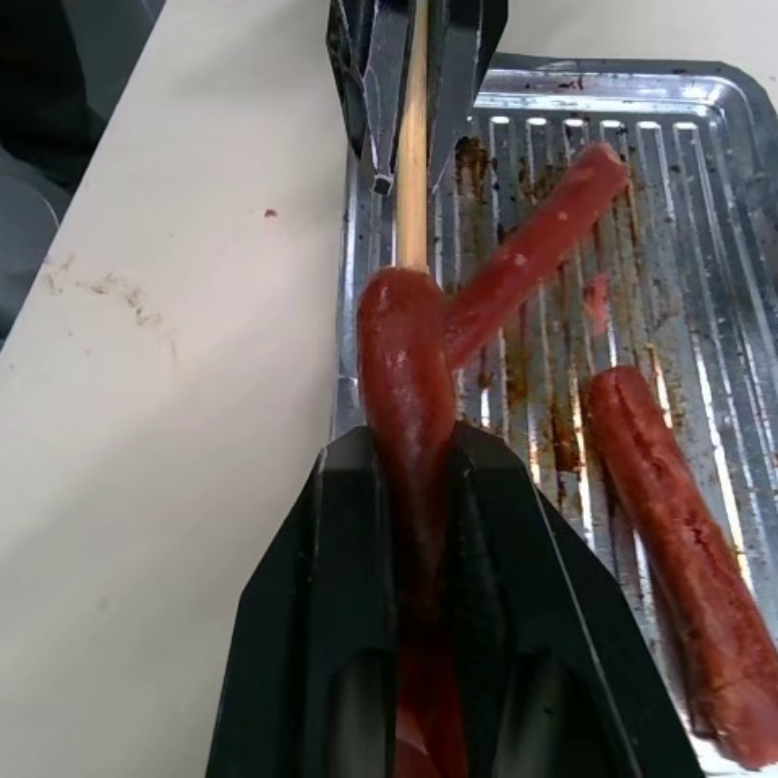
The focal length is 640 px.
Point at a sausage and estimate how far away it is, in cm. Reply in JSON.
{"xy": [741, 696], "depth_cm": 13.0}
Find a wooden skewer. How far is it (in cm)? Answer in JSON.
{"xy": [410, 206], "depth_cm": 11.6}
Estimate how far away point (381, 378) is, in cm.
8.5
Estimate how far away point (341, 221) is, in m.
0.201
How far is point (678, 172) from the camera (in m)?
0.206
